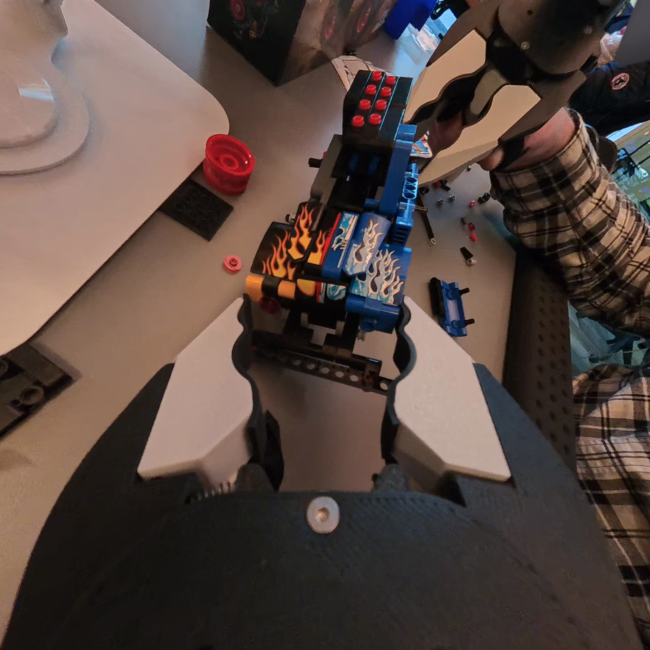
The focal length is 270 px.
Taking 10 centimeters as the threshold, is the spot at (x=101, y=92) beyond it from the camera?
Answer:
yes
